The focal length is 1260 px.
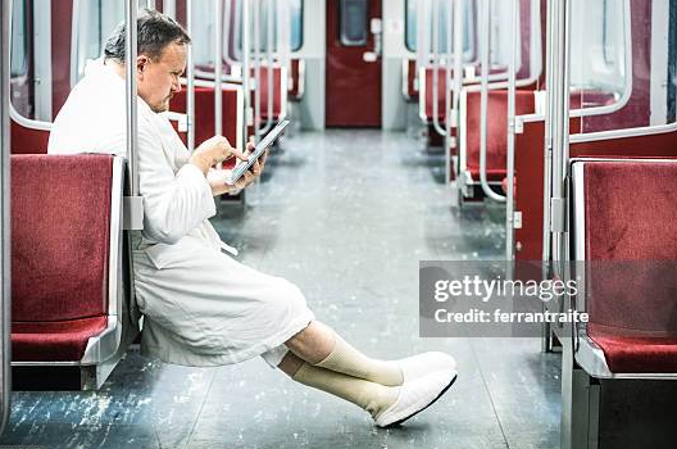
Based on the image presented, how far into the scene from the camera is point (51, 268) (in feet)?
10.5

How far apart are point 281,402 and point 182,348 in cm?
70

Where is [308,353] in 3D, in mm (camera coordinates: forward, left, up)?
(3520, 84, -359)

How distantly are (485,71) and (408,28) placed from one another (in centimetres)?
1054

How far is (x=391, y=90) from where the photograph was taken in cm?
1698

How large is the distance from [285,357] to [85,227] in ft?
2.37

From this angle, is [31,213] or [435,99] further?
[435,99]

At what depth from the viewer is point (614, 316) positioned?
3.35 m

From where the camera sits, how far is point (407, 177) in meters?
11.0

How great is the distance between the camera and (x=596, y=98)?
16.0 feet

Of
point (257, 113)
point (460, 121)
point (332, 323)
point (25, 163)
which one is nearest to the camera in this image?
point (25, 163)

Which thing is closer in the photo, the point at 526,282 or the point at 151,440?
the point at 151,440

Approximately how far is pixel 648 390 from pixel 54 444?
165 centimetres

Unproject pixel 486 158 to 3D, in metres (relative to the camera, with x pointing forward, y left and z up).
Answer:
(6.98, -0.82, 0.37)

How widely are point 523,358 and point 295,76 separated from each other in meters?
12.2

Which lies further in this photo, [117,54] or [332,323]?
[332,323]

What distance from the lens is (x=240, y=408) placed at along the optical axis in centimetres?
401

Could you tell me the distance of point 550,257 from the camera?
14.0 feet

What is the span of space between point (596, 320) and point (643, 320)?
0.12m

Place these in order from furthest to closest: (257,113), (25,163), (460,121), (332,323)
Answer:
(257,113) > (460,121) > (332,323) > (25,163)

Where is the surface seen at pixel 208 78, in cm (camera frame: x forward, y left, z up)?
(880, 91, 101)

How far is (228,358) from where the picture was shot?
11.2 ft

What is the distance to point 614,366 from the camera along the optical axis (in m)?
2.99
